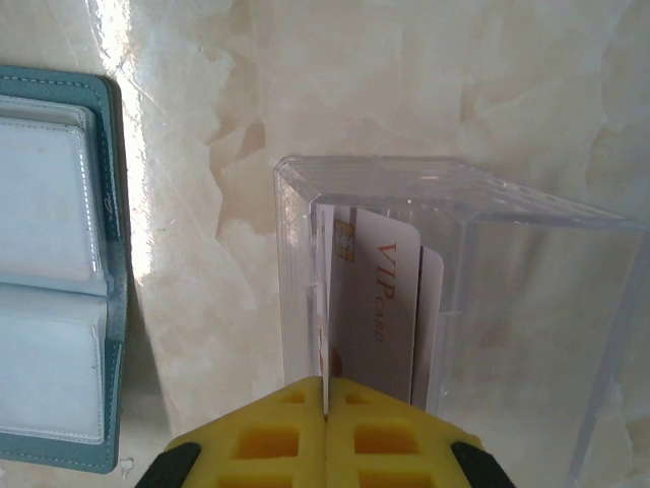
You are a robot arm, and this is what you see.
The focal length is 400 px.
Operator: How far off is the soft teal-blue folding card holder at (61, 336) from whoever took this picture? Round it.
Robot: Somewhere near 15 cm.
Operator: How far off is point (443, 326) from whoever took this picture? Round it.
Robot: Somewhere near 16 cm.
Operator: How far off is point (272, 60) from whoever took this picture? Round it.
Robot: Somewhere near 13 cm.
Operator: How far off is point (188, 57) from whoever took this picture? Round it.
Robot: Somewhere near 13 cm.
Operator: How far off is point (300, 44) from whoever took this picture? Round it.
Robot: Somewhere near 12 cm.
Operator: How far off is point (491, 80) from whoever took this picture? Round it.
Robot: Somewhere near 12 cm.
